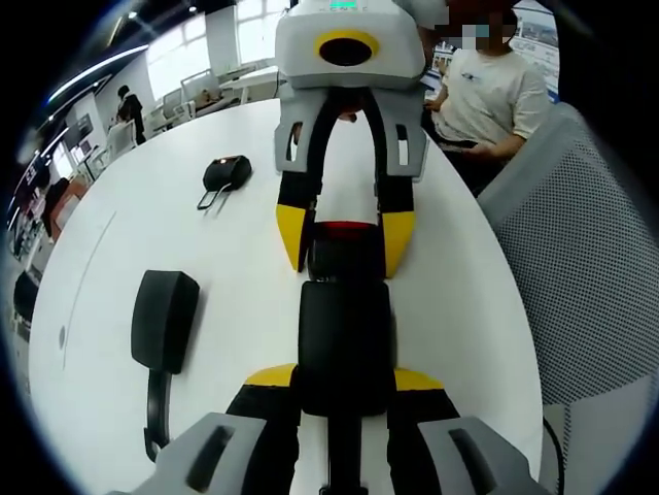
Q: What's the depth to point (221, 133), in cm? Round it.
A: 34
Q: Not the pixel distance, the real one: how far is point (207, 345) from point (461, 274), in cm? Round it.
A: 21
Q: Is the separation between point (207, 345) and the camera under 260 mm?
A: yes
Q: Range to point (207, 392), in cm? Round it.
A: 11
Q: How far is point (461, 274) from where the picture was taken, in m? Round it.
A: 0.17
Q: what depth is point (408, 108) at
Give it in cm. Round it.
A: 11
